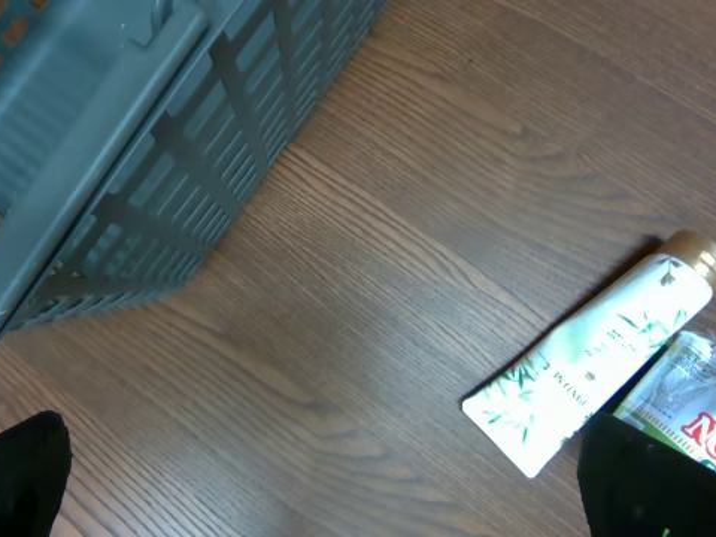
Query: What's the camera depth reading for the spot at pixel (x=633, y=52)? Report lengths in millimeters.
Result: I'd estimate 428 mm.
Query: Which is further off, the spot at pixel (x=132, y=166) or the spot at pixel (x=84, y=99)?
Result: The farther one is the spot at pixel (x=84, y=99).
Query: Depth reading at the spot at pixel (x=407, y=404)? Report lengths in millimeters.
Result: Approximately 392 mm.
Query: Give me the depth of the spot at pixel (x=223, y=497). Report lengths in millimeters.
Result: It's about 381 mm away.
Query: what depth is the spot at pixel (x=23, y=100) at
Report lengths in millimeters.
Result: I'd say 382 mm.
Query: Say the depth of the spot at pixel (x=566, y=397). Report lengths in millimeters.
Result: It's about 368 mm away.
